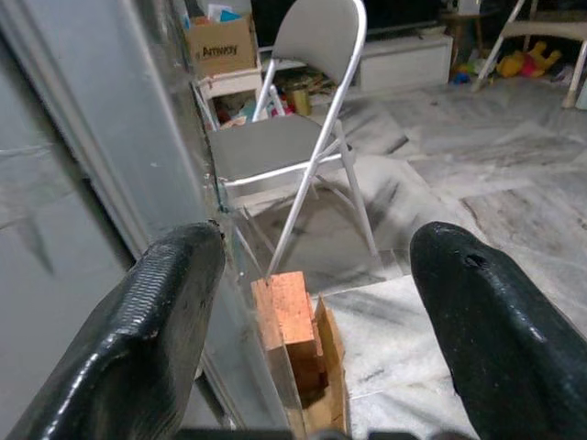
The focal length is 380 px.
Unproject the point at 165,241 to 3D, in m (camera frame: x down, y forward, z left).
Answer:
(0.005, 0.079, 0.028)

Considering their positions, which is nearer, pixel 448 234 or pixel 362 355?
pixel 448 234

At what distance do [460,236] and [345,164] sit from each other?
2.940 feet

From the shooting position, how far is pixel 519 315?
0.203 ft

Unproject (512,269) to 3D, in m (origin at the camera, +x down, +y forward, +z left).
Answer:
(0.010, 0.071, -0.041)

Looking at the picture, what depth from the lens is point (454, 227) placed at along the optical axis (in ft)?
0.308

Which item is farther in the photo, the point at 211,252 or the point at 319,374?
the point at 319,374

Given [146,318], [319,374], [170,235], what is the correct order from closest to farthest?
[146,318] < [170,235] < [319,374]

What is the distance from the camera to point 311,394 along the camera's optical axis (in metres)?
0.855

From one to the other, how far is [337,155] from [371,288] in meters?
0.409

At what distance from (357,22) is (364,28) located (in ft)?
0.074

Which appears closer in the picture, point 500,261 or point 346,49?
point 500,261

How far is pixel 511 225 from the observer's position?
1.241 meters

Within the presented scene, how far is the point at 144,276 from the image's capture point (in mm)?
67

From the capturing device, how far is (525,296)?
0.064 meters

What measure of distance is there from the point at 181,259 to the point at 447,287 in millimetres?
58

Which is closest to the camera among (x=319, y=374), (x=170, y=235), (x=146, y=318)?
(x=146, y=318)

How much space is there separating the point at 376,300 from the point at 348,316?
0.322 ft

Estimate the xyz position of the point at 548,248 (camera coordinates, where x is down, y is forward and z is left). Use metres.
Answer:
(0.091, 1.139, -0.783)

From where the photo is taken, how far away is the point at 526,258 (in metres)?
1.119

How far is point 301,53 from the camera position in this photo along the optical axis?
1017 mm

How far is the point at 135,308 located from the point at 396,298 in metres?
1.064

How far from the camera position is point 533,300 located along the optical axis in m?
0.064
